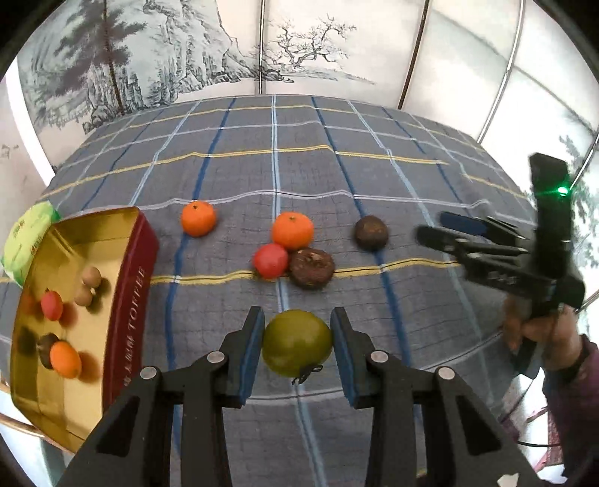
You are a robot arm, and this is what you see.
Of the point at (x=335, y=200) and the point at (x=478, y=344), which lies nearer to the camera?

Of the point at (x=335, y=200) and the point at (x=478, y=344), the camera is closer to the point at (x=478, y=344).

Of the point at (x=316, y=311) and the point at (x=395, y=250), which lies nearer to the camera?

Of the point at (x=316, y=311) and the point at (x=395, y=250), the camera is closer to the point at (x=316, y=311).

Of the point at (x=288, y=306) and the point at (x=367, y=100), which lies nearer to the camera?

Of the point at (x=288, y=306) and the point at (x=367, y=100), the camera is closer to the point at (x=288, y=306).

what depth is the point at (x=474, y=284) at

The depth of the point at (x=474, y=284) is 22.2 cm.

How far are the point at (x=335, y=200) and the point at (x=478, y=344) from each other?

In the real scene, the point at (x=335, y=200) and the point at (x=478, y=344) are separated by 24.2 cm, point to point.

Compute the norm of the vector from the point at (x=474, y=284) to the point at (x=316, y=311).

The segment joining the point at (x=474, y=284) and the point at (x=316, y=311) has a length of 20.5 cm.

